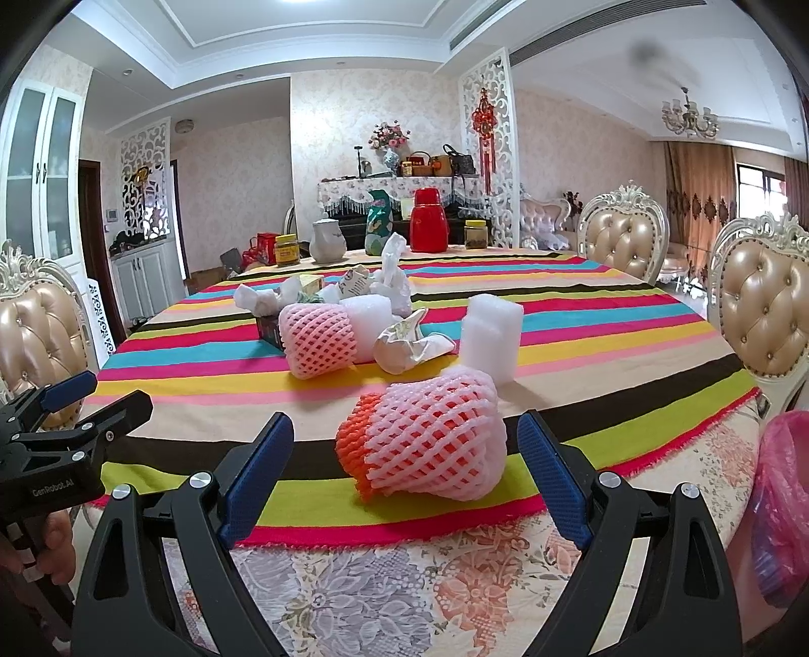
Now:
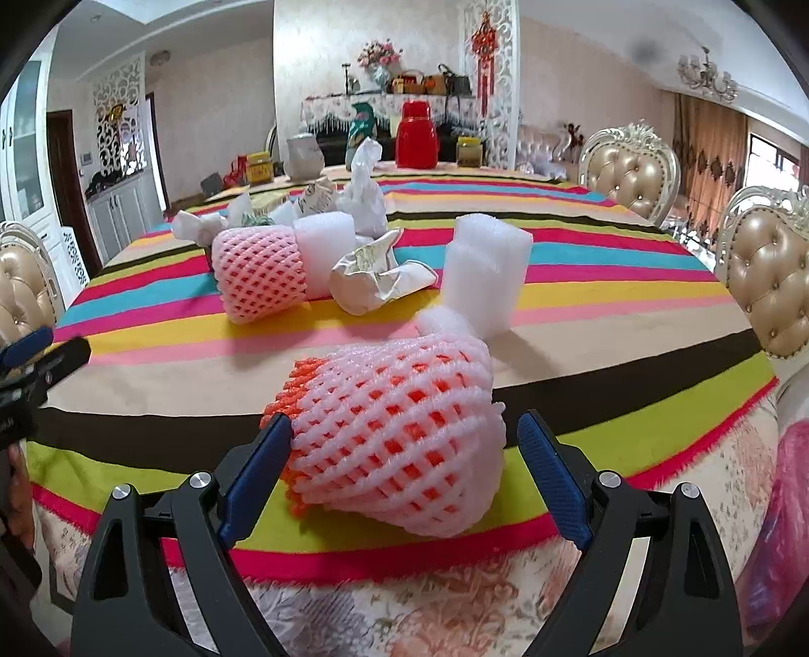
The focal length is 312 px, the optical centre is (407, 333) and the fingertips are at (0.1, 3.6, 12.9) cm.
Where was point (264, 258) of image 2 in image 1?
[325, 328]
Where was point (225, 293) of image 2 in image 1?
[294, 353]
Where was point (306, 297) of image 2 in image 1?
[354, 360]
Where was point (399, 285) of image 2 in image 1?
[427, 350]
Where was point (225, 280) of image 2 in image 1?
[295, 343]
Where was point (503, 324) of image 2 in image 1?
[507, 377]
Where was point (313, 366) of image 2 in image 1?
[375, 397]
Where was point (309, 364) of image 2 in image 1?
[372, 396]
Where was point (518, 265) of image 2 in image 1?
[515, 332]
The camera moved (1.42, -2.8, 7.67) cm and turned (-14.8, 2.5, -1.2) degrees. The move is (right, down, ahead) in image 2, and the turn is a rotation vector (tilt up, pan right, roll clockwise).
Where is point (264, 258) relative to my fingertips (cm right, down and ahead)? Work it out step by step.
Match in image 1: (325, 328)
Lens distortion: too large to triangulate
Depth ≈ 22.0 cm
Right of the camera ≈ -11.1 cm
Down from the camera ≈ -5.9 cm
From the fingertips = (right, down, depth) - fingertips = (-11.1, -5.9, 22.0) - (0.1, 3.6, 12.9) = (-11.2, -9.5, 9.1) cm
Between the fingers? no
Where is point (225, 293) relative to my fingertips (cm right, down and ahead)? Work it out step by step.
Match in image 1: (294, 353)
Lens distortion: too large to triangulate
Depth ≈ 21.5 cm
Right of the camera ≈ -14.4 cm
Down from the camera ≈ -3.2 cm
From the fingertips = (right, down, depth) - fingertips = (-14.4, -3.2, 21.5) - (0.1, 3.6, 12.9) = (-14.5, -6.8, 8.6) cm
Between the fingers? no
